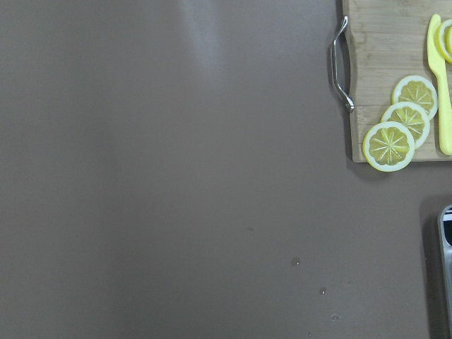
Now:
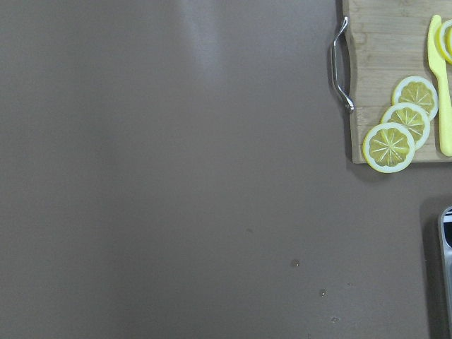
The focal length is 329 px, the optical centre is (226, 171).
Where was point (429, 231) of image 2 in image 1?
[429, 229]
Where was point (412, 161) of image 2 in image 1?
[412, 160]
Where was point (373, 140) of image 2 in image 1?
[373, 139]
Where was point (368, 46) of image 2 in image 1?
[368, 46]
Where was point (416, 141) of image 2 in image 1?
[416, 140]
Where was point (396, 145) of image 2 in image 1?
[396, 144]
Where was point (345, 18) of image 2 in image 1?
[345, 18]
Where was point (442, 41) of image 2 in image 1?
[441, 40]
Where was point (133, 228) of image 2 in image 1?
[134, 227]
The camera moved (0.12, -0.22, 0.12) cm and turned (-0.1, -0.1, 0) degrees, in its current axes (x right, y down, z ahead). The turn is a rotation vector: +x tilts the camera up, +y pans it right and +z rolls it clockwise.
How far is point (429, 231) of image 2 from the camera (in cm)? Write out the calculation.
In image 1: (429, 229)
Lens distortion: small
With the camera's turn undone = (429, 229) rotated by (0.1, 0.1, 0) degrees = (430, 228)
Parallax in y = 228 − 231 = -3 px, too small to triangulate
Depth by eye ≈ 39.3 cm
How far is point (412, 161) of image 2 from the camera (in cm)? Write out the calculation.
In image 1: (412, 160)
Lens distortion: small
With the camera's turn undone = (412, 160) rotated by (0.1, 0.1, 0) degrees = (413, 159)
Parallax in y = 159 − 161 = -2 px, too small to triangulate
Depth by eye ≈ 38.5 cm
